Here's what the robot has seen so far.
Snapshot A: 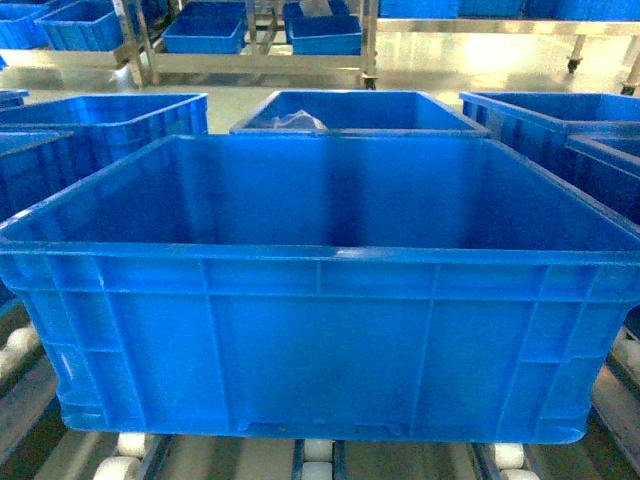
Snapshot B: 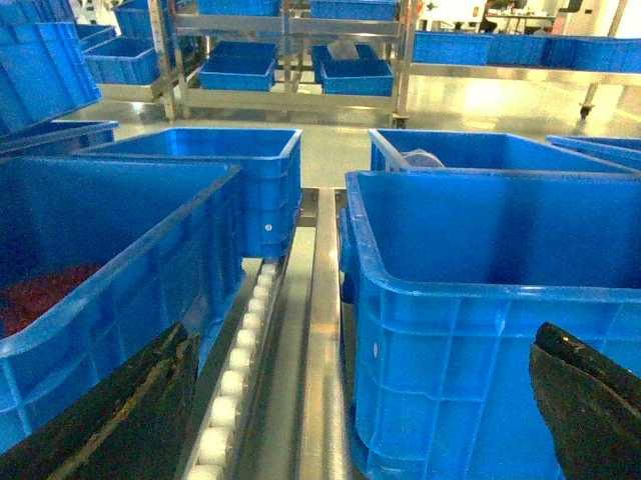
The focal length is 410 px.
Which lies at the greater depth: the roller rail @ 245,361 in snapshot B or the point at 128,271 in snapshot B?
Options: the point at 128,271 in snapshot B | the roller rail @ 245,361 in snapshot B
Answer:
the roller rail @ 245,361 in snapshot B
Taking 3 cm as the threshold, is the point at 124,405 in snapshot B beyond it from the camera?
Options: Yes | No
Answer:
Yes
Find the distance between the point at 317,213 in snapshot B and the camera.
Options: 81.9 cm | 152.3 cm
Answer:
81.9 cm
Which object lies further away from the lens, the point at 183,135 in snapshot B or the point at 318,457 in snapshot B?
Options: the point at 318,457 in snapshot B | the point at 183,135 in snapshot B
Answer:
the point at 183,135 in snapshot B
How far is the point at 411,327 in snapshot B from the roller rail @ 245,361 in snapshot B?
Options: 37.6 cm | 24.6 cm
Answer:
24.6 cm
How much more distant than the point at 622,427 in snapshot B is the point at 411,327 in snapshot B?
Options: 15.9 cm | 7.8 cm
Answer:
15.9 cm
